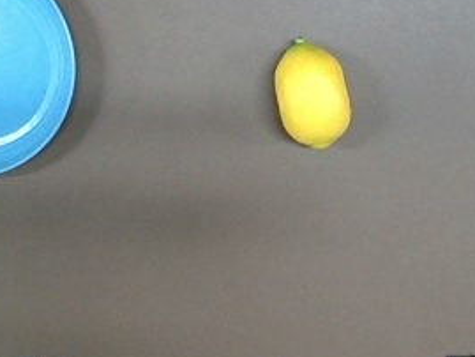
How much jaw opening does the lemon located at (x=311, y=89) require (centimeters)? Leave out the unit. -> 5.5
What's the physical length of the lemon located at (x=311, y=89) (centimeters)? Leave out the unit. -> 9.0
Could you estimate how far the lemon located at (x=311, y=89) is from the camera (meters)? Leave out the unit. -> 0.541
